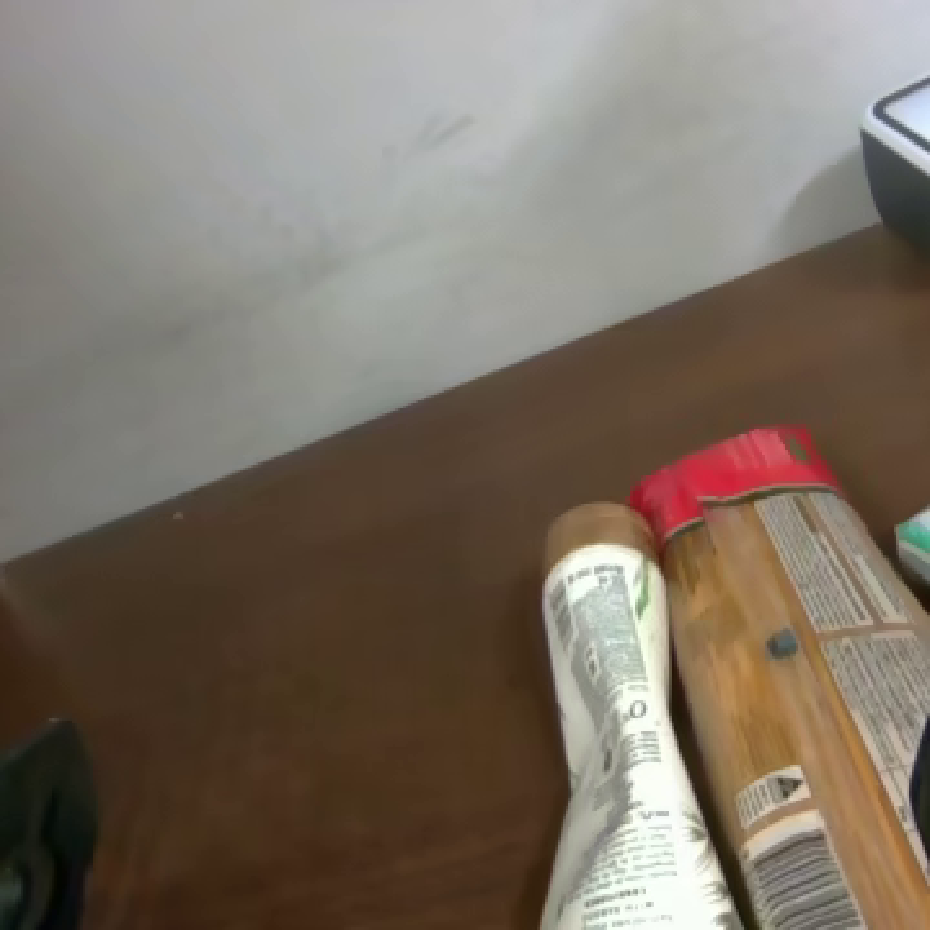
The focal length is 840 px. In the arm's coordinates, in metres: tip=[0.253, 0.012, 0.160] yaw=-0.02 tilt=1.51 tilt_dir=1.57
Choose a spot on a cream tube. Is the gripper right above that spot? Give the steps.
Cream tube: at (636, 866)
Going straight down, the gripper lands: below the picture
Gap right in the picture: about -0.015 m
Gap up in the picture: about 0.070 m
Picture right, in the arm's axes = (cos(yaw), sin(yaw)) = (cos(-0.02), sin(-0.02)) = (1.000, -0.020)
Picture up, in the arm's axes = (-sin(yaw), cos(yaw)) = (0.020, 1.000)
Move = gap right * picture right + gap up * picture up = -0.015 * (1.000, -0.020) + 0.070 * (0.020, 1.000) = (-0.014, 0.070) m
Target = tip + move = (0.253, 0.012) + (-0.014, 0.070) = (0.239, 0.082) m
Distance to move = sqrt((-0.014)^2 + 0.070^2) = 0.071 m
Lined up (within 0.02 m)? 0.071 >= 0.02, so no
